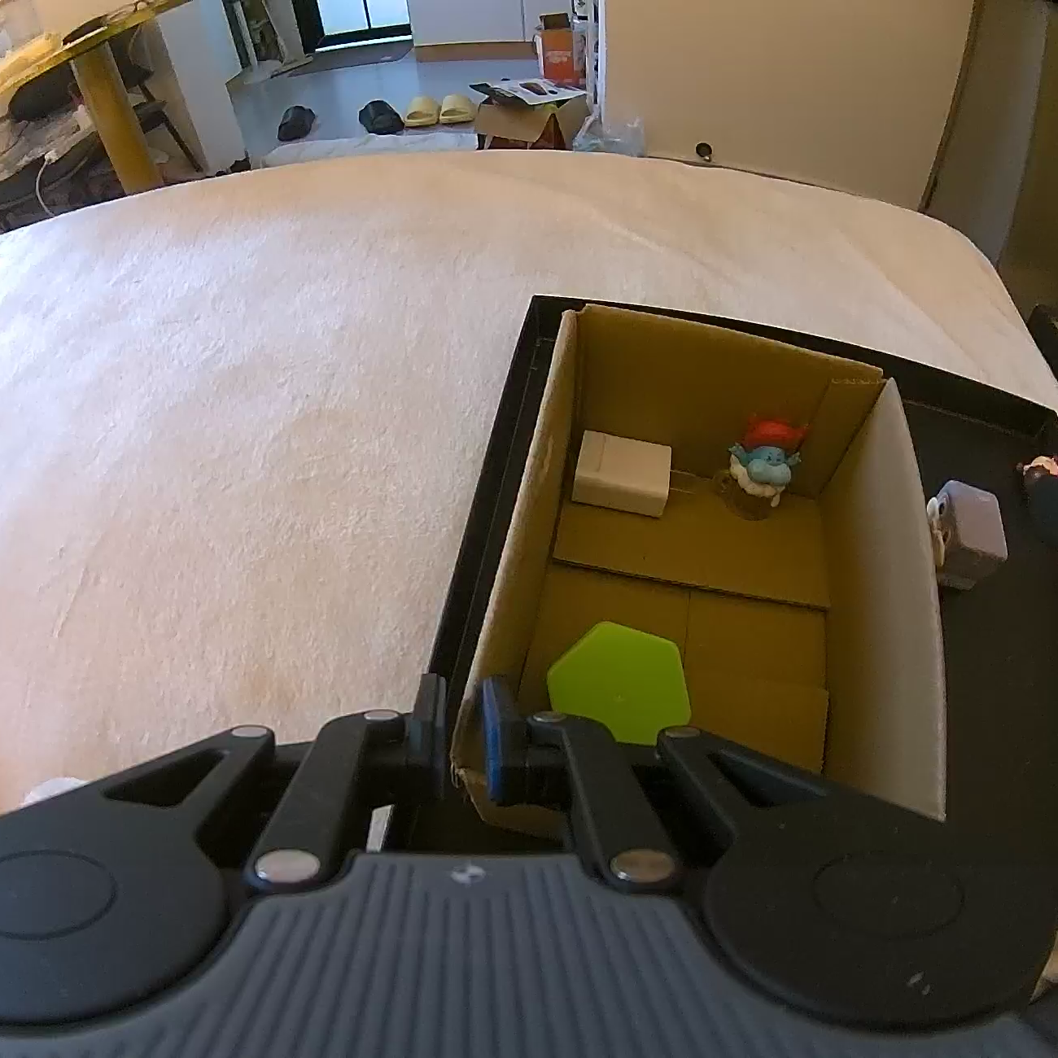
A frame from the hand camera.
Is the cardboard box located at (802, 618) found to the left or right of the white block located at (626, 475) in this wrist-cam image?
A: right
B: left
A
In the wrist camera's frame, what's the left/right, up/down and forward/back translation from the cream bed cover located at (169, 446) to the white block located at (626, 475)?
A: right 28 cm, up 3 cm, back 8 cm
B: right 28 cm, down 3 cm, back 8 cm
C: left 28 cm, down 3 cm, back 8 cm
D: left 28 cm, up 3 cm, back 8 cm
B
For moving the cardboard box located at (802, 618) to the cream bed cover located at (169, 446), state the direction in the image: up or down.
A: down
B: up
B
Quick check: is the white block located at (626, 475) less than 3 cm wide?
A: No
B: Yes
A
